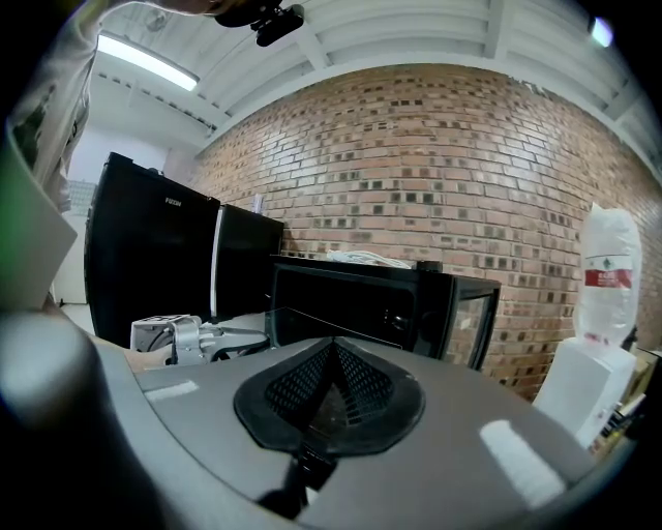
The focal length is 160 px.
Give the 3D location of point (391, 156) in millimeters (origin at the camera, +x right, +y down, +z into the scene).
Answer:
(280, -500, 634)

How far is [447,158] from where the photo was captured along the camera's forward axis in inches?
20.88

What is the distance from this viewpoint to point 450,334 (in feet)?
0.546

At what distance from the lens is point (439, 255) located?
55.6 cm

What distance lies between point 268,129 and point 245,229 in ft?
3.432

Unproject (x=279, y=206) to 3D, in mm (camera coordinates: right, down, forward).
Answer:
(-320, -338, 893)

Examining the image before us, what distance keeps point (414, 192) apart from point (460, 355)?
2.379 feet

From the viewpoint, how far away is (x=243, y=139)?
117.1 centimetres

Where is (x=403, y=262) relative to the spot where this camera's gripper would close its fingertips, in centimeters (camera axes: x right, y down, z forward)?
(30.2, -5.2, 50.5)

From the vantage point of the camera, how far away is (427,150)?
56.4cm

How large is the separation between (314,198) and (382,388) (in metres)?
0.839

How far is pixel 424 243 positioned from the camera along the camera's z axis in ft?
1.902

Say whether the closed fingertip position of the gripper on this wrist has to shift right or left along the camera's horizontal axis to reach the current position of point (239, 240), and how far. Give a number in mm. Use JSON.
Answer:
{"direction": "left", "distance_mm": 393}

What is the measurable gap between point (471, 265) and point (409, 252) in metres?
0.264

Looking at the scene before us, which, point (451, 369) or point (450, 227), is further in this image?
point (450, 227)

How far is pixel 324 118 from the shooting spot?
794 mm

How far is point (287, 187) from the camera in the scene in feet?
2.879

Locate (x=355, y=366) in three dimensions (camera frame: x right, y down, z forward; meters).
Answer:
(0.014, 0.066, 0.087)

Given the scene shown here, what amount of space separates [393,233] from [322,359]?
62.6 cm

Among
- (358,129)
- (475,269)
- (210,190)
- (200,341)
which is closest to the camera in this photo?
(200,341)

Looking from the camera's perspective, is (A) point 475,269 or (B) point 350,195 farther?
(B) point 350,195

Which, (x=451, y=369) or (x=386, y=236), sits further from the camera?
(x=386, y=236)

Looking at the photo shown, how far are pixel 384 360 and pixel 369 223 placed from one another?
65.4 cm

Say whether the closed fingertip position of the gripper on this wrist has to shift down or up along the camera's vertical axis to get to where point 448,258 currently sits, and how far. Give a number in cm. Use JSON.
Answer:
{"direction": "up", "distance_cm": 6.8}

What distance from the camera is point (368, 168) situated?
0.677 metres

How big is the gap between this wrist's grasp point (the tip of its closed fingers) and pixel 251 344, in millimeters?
172

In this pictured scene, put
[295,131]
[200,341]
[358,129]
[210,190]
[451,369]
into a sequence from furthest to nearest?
[210,190], [295,131], [358,129], [200,341], [451,369]
